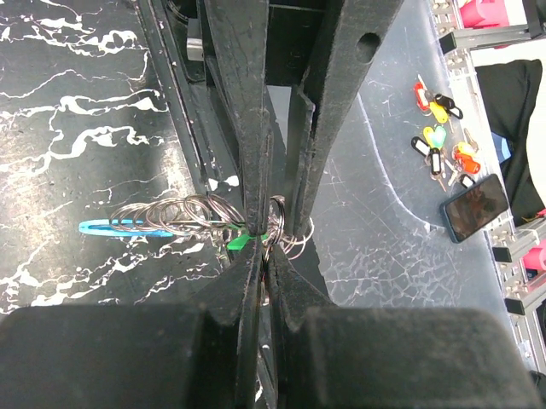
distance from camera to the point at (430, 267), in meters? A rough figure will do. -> 0.57 m.
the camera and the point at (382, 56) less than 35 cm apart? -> No.
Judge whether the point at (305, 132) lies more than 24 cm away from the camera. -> No.
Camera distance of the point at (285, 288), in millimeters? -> 91 mm.
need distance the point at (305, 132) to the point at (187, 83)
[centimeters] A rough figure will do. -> 33 cm.
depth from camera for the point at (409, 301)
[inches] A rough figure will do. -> 21 in.
